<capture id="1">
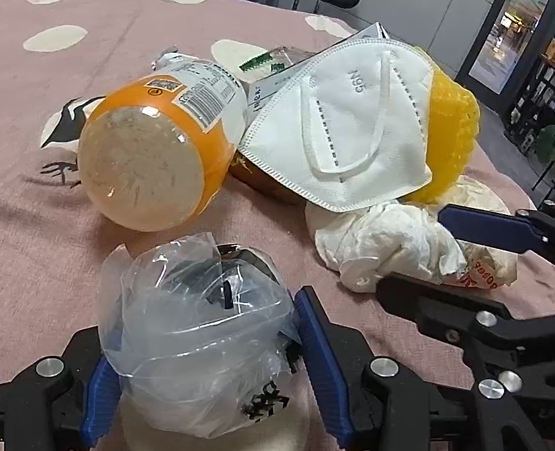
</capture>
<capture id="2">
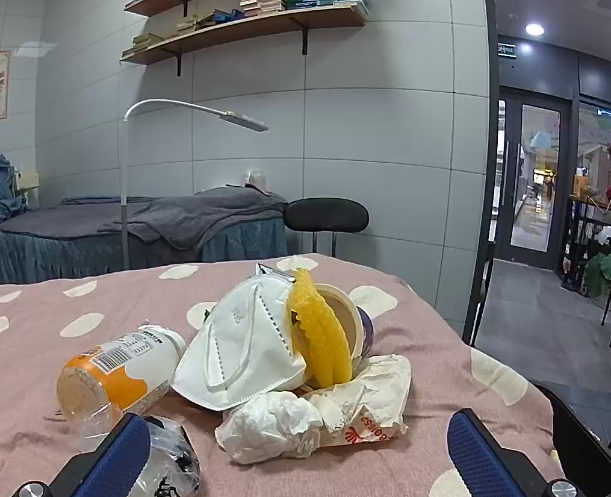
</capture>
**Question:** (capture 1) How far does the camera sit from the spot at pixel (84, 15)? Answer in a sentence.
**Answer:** It's roughly 33.9 centimeters from the lens.

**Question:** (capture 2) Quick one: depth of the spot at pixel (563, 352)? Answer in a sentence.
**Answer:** It's about 192.9 centimeters away.

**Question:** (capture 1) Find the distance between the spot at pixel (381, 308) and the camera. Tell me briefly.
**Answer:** 17.6 centimeters.

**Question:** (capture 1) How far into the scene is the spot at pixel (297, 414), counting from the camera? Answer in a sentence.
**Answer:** I'd say 12.6 centimeters.

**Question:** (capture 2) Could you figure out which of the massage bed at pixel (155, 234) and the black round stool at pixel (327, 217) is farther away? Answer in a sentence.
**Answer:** The black round stool lies farther out.

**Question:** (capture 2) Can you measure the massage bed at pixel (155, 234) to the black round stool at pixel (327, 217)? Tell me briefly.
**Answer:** About 66.1 centimeters, straight-line.

